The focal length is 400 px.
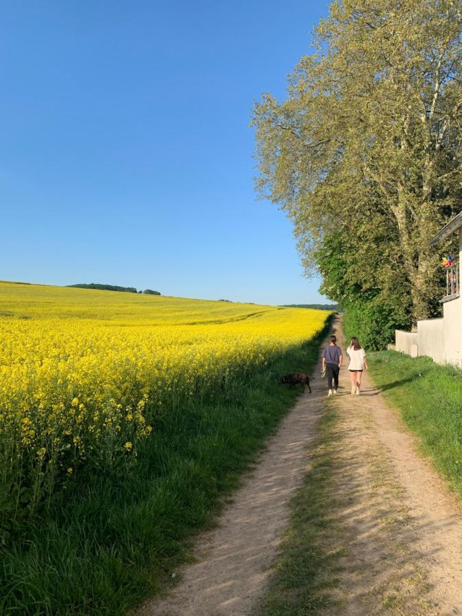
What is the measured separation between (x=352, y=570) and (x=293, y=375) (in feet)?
30.2

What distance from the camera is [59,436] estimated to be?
4980 millimetres

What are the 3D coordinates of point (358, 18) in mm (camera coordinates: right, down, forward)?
(5856, -13262, 18219)

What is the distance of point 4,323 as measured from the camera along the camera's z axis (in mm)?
18562

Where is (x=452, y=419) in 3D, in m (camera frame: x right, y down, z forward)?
(3.96, 2.00, 7.13)

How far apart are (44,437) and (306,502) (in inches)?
124

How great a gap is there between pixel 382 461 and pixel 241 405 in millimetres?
3613

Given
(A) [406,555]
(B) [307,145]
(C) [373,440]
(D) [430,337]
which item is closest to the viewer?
(A) [406,555]

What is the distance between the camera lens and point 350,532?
4.08m

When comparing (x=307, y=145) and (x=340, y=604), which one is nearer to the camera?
(x=340, y=604)

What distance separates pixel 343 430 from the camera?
26.2 feet

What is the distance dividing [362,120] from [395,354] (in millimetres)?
11510

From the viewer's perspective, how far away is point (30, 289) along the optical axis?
4653 cm

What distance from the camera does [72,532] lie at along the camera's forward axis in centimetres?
365

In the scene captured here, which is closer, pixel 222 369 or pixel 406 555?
pixel 406 555

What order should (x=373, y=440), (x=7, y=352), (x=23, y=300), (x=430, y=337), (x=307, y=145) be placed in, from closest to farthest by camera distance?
1. (x=373, y=440)
2. (x=7, y=352)
3. (x=430, y=337)
4. (x=307, y=145)
5. (x=23, y=300)

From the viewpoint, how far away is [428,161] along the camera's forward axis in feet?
56.9

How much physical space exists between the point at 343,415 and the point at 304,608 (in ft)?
21.8

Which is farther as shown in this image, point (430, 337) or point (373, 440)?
point (430, 337)

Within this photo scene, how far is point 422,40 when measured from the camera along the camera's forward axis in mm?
16734

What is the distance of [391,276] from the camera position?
19.4m

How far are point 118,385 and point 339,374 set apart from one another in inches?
486

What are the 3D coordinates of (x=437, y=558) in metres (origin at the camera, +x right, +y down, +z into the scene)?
(1.88, 2.29, 3.63)
